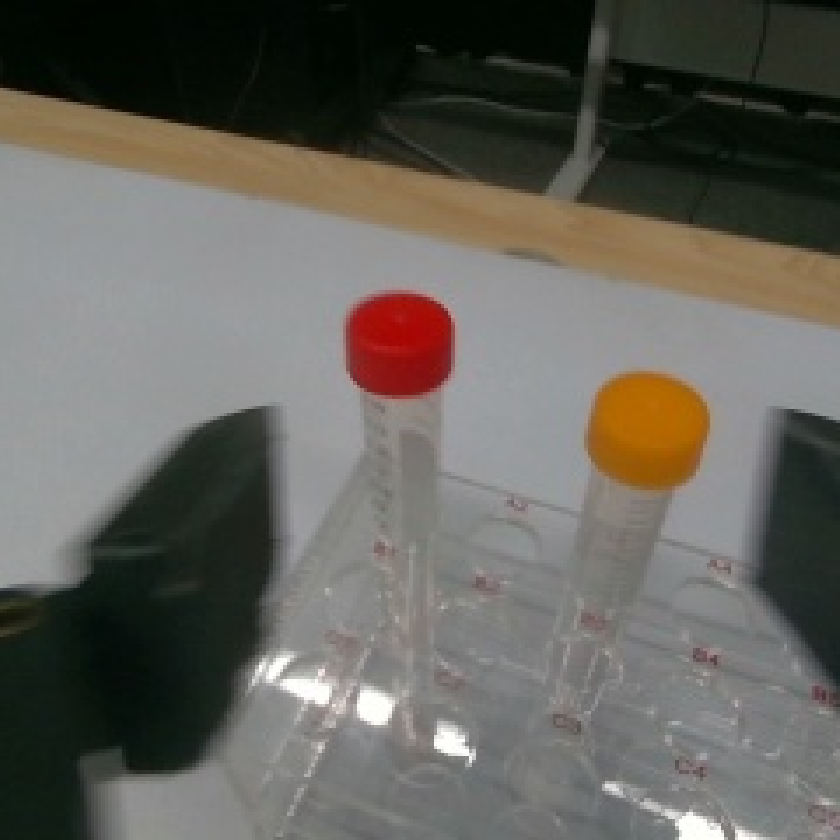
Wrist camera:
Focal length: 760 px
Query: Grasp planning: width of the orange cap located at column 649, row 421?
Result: About 2.0 cm.
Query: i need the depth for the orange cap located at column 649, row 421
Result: About 13.2 cm.
